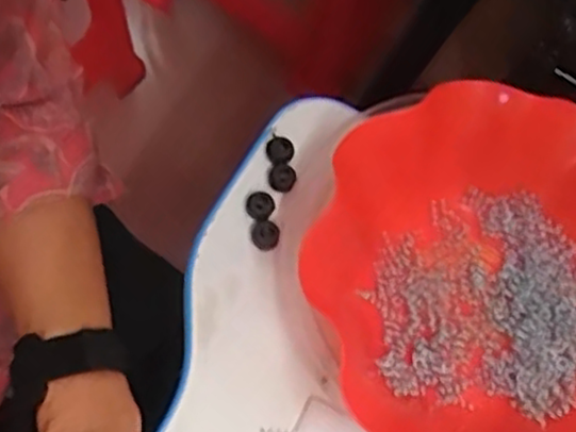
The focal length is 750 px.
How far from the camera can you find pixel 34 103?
15.77 inches

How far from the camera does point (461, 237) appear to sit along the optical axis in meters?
0.481

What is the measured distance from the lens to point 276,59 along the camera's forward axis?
125.8cm

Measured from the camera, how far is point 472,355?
0.453 m

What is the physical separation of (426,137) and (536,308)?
12.4 centimetres

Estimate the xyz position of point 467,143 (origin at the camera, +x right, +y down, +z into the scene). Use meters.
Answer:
(0.118, -0.048, 0.494)

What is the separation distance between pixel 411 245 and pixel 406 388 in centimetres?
9.3

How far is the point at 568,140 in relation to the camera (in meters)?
0.479

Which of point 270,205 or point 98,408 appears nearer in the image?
point 98,408

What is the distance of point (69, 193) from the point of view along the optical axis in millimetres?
407

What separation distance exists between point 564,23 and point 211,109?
0.777 meters

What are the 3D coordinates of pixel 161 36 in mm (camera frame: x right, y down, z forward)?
(-218, -308, 1284)

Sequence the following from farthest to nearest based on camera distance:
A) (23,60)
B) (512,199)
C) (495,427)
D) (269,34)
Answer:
(269,34) → (512,199) → (495,427) → (23,60)

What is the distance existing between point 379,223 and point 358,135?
0.066 m

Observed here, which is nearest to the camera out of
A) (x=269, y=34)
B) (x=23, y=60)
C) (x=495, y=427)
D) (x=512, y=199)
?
(x=23, y=60)

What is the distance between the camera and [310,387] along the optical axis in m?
0.432

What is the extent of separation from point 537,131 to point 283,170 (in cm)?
16.6

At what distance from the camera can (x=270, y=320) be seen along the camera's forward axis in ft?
1.445

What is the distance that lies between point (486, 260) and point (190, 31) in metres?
0.913

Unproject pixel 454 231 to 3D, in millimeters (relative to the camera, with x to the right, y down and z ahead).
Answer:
(106, 10, 482)

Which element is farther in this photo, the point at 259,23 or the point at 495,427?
the point at 259,23

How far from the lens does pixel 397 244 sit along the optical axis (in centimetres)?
46.9

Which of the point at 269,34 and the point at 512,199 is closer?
the point at 512,199
